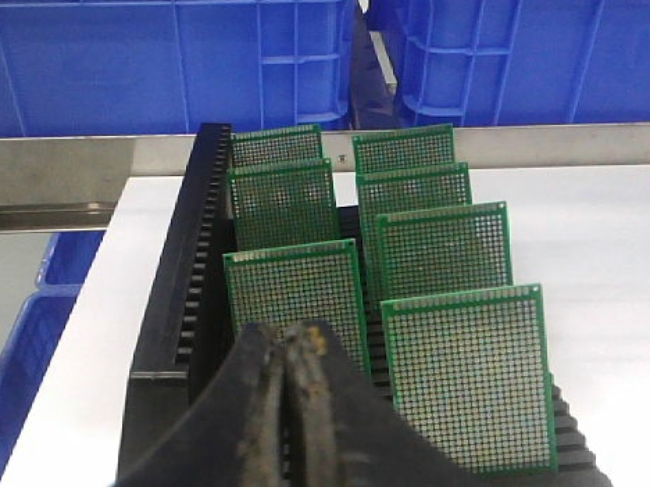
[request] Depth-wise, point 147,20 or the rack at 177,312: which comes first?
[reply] The rack at 177,312.
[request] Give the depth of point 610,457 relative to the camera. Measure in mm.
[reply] 330 mm.
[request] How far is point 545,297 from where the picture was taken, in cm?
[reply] 43.9 cm.
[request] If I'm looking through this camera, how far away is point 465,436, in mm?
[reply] 277 mm.
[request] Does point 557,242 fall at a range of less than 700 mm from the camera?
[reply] Yes.
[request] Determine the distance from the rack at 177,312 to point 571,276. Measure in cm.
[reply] 29.4 cm.
